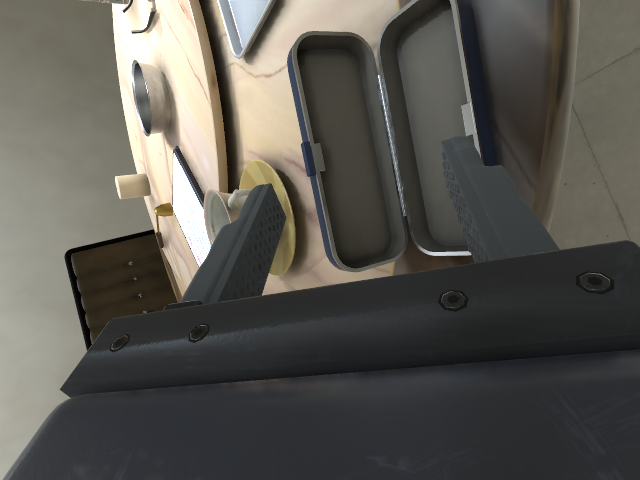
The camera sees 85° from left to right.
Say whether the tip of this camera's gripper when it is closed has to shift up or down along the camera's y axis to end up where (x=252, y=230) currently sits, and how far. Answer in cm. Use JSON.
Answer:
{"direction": "down", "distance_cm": 2.1}

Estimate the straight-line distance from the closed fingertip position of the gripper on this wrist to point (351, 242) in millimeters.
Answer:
102

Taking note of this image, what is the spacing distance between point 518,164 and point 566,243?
836 mm

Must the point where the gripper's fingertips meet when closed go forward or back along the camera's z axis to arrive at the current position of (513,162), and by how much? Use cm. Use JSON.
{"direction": "forward", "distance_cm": 5.3}

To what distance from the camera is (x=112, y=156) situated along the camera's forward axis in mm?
2146

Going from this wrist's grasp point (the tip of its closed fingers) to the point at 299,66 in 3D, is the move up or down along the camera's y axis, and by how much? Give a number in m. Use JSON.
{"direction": "up", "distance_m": 0.092}

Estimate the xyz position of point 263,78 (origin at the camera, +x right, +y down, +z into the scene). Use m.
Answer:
(-0.067, -0.192, 0.415)

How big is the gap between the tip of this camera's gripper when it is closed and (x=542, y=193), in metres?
0.123

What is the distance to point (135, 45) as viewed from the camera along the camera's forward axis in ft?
2.483

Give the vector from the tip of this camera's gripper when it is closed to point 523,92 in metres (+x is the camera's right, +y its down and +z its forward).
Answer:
(0.097, -0.057, 0.041)

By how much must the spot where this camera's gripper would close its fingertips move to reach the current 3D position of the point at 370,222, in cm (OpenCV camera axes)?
(2.1, 1.2, 10.5)

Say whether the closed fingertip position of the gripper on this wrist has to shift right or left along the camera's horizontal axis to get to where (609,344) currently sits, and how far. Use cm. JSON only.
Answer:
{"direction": "right", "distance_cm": 2.3}

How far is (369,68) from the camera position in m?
0.248

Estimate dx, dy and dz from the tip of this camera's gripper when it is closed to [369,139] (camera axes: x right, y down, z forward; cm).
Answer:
(2.1, -4.9, 10.6)

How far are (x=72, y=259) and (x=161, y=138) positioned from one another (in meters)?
0.810

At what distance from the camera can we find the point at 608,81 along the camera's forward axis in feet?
2.437

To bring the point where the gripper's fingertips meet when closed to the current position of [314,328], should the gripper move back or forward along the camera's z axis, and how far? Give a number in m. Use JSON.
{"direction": "back", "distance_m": 0.089}

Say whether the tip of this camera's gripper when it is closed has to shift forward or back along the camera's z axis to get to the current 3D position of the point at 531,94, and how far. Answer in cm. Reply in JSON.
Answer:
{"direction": "forward", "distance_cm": 3.8}

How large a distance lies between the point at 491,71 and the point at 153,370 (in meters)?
0.228

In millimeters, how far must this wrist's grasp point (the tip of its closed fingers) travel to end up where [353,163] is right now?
105
